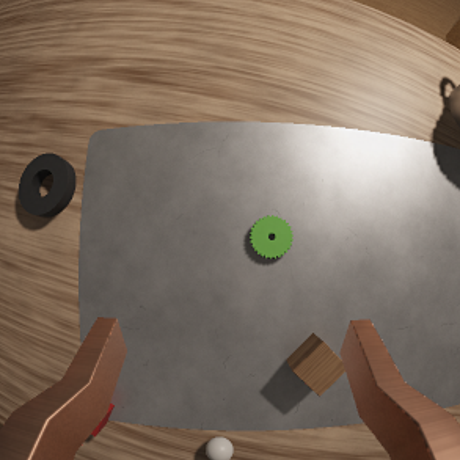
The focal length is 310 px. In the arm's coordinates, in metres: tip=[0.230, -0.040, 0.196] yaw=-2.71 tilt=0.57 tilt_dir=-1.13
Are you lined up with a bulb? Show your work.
Bulb: at (220, 454)
Spot straight below the gripper: (235, 295)
Gap right in the image ≈ -0.014 m
Gap up in the image ≈ -0.159 m
Image right, in the arm's axes = (cos(yaw), sin(yaw)) = (cos(-2.71), sin(-2.71)) = (-0.908, -0.418)
Image up, in the arm's axes = (-sin(yaw), cos(yaw)) = (0.418, -0.908)
Move = gap right × image right + gap up × image up = -0.014 × (-0.908, -0.418) + (-0.159) × (0.418, -0.908) = (-0.054, 0.150) m
Goal = tip + move = (0.230, -0.040) + (-0.054, 0.150) = (0.176, 0.110) m
Distance to move = √((-0.054)² + 0.150²) = 0.159 m
Lined up (within 0.02 m)? 0.159 ≥ 0.02, so no
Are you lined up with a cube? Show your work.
Cube: at (316, 365)
Spot straight below the gripper: (235, 295)
Gap right in the image ≈ 0.071 m
Gap up in the image ≈ -0.059 m
Image right, in the arm's axes = (cos(yaw), sin(yaw)) = (cos(-2.71), sin(-2.71)) = (-0.908, -0.418)
Image up, in the arm's axes = (-sin(yaw), cos(yaw)) = (0.418, -0.908)
Move = gap right × image right + gap up × image up = 0.071 × (-0.908, -0.418) + (-0.059) × (0.418, -0.908) = (-0.089, 0.024) m
Goal = tip + move = (0.230, -0.040) + (-0.089, 0.024) = (0.141, -0.016) m
Distance to move = √((-0.089)² + 0.024²) = 0.092 m
Lined up (within 0.02 m)? 0.092 ≥ 0.02, so no
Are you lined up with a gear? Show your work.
Gear: at (266, 242)
Spot straight below the gripper: (235, 295)
Gap right in the image ≈ 0.028 m
Gap up in the image ≈ 0.050 m
Image right, in the arm's axes = (cos(yaw), sin(yaw)) = (cos(-2.71), sin(-2.71)) = (-0.908, -0.418)
Image up, in the arm's axes = (-sin(yaw), cos(yaw)) = (0.418, -0.908)
Move = gap right × image right + gap up × image up = 0.028 × (-0.908, -0.418) + 0.050 × (0.418, -0.908) = (-0.005, -0.057) m
Goal = tip + move = (0.230, -0.040) + (-0.005, -0.057) = (0.225, -0.097) m
Distance to move = √((-0.005)² + (-0.057)²) = 0.057 m
Lined up (within 0.02 m)? 0.057 ≥ 0.02, so no
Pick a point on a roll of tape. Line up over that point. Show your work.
Roll of tape: at (35, 182)
Spot straight below the gripper: (235, 295)
Gap right in the image ≈ -0.225 m
Gap up in the image ≈ 0.121 m
Image right, in the arm's axes = (cos(yaw), sin(yaw)) = (cos(-2.71), sin(-2.71)) = (-0.908, -0.418)
Image up, in the arm's axes = (-sin(yaw), cos(yaw)) = (0.418, -0.908)
Move = gap right × image right + gap up × image up = -0.225 × (-0.908, -0.418) + 0.121 × (0.418, -0.908) = (0.255, -0.016) m
Goal = tip + move = (0.230, -0.040) + (0.255, -0.016) = (0.485, -0.056) m
Distance to move = √(0.255² + (-0.016)²) = 0.256 m
Already lined up (within 0.02 m)? 0.256 ≥ 0.02, so no
